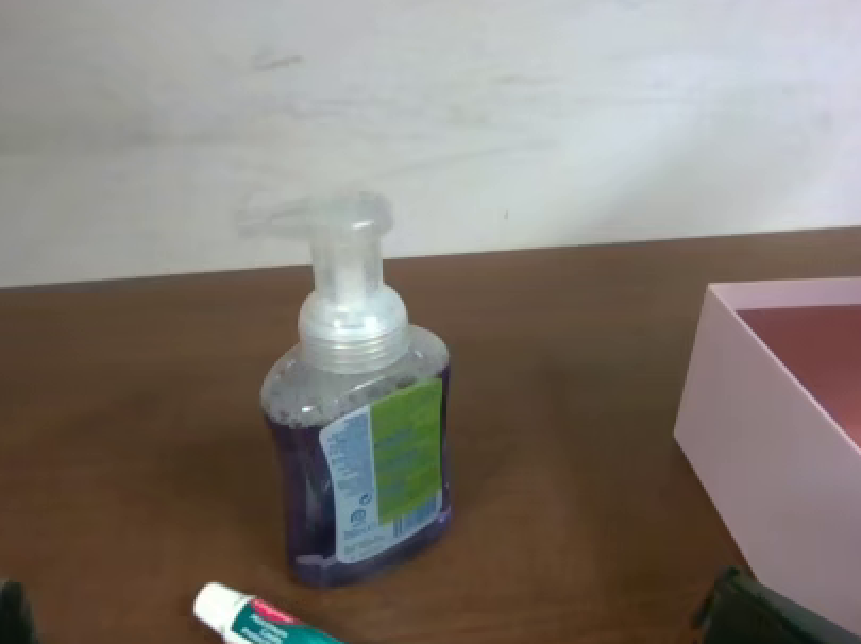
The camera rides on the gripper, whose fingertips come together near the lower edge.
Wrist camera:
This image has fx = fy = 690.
Question: How far does the hand need to go straight ahead to be even with the soap pump bottle in centimetres? No need to be exact. Leave out the unit.
Answer: 16

Question: Is the gripper's aim off the soap pump bottle by no more than 2 cm?
Answer: nope

